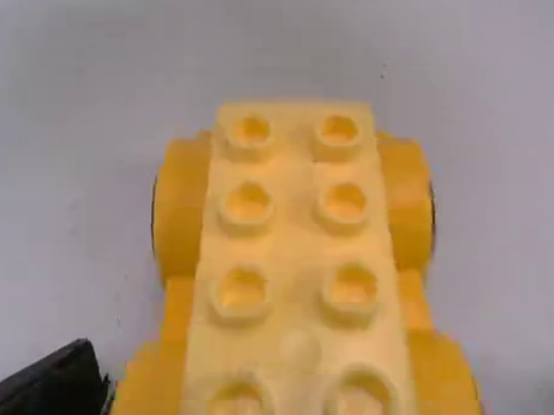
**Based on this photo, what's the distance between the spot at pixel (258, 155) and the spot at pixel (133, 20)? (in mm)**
125 mm

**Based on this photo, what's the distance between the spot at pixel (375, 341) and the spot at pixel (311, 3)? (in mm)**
159 mm

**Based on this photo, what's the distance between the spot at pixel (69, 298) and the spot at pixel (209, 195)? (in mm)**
56 mm

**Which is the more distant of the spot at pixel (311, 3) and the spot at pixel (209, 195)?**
the spot at pixel (311, 3)

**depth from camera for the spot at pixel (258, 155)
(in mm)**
89 mm

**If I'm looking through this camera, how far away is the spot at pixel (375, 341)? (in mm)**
70 mm

